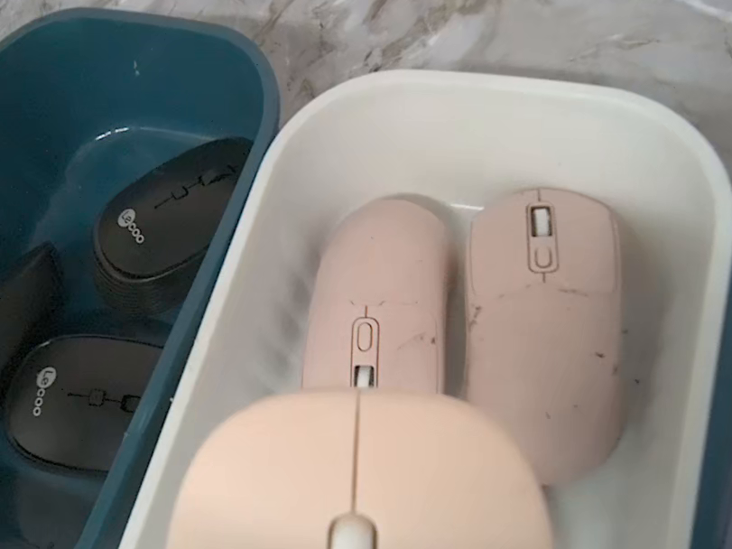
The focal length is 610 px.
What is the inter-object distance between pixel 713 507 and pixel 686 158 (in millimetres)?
104

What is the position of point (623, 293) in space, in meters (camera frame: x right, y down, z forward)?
(0.095, 0.008, 0.229)

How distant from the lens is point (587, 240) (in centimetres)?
23.1

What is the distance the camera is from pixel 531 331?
0.702ft

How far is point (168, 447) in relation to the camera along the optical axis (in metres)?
0.195

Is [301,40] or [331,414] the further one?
[301,40]

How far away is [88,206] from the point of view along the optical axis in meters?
0.331

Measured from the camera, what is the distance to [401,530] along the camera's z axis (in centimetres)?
7.6

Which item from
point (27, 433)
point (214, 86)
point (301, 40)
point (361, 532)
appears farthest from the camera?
point (301, 40)

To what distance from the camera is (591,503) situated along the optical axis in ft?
0.704

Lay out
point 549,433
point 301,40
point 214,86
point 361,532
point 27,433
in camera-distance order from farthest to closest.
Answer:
point 301,40 > point 214,86 > point 27,433 > point 549,433 > point 361,532

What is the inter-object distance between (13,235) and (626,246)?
0.294m

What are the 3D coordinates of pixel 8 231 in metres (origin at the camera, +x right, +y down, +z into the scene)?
(-0.185, -0.019, 0.315)

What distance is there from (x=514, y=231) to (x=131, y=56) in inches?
7.88

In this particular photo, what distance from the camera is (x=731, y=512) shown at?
18.6cm

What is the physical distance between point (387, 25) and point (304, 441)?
0.988 ft

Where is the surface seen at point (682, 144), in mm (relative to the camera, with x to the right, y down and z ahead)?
(101, -37, 203)

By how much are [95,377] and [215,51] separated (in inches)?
5.55

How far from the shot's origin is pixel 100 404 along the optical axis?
0.246m

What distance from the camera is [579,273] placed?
0.724 ft

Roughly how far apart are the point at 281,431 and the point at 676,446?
5.21 inches

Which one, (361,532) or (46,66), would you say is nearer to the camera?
(361,532)

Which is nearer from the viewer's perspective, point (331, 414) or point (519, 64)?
point (331, 414)
